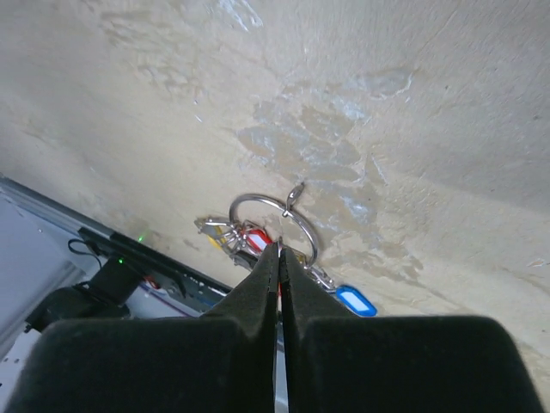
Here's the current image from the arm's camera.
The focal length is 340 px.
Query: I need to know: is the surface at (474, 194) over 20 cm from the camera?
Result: no
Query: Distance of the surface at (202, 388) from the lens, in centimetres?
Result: 3.0 cm
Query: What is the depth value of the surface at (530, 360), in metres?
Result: 0.256 m
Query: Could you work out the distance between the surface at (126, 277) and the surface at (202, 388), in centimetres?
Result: 54.7 cm
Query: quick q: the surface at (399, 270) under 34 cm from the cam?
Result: yes
